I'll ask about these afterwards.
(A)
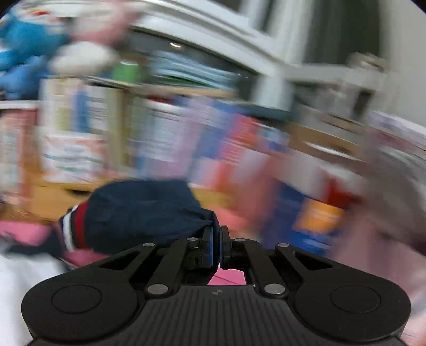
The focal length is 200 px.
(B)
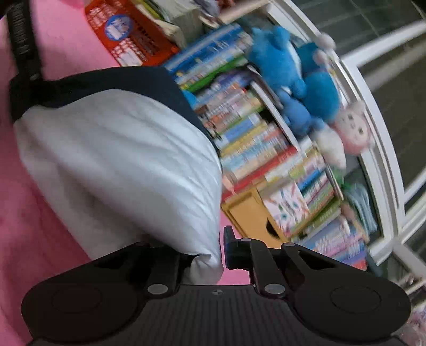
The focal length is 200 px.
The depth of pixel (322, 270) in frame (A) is 64 mm.
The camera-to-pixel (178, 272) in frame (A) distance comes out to 67 mm.
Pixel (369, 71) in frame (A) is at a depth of 353 mm.
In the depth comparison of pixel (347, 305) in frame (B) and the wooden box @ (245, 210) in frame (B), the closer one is pixel (347, 305) in frame (B).
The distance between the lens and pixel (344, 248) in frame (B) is 540 mm.
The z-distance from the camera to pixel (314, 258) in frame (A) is 74 mm.
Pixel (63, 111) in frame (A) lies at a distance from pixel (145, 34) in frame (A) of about 313 mm.
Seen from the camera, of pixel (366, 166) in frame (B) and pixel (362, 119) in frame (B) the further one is pixel (366, 166) in frame (B).
